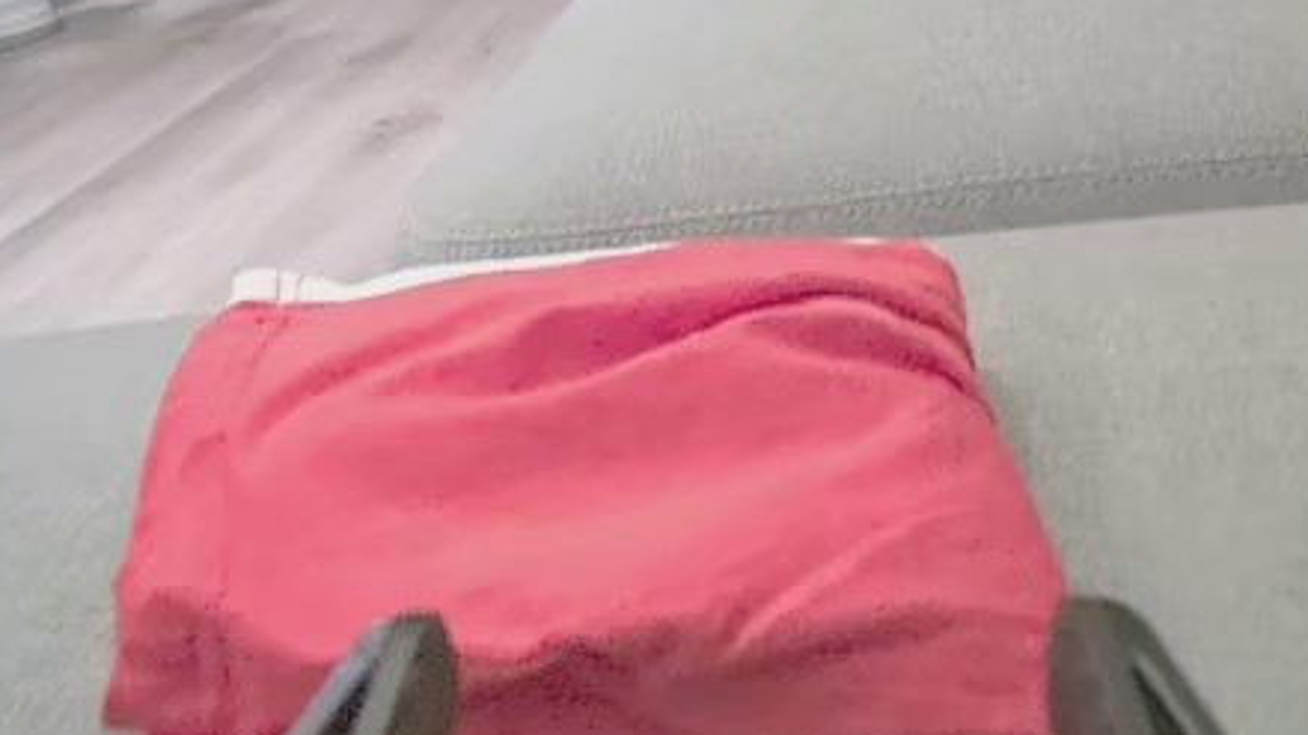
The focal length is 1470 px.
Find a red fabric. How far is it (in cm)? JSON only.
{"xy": [643, 459], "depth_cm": 25.2}
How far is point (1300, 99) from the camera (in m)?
0.597
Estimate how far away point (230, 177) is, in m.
2.043
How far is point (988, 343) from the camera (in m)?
0.359
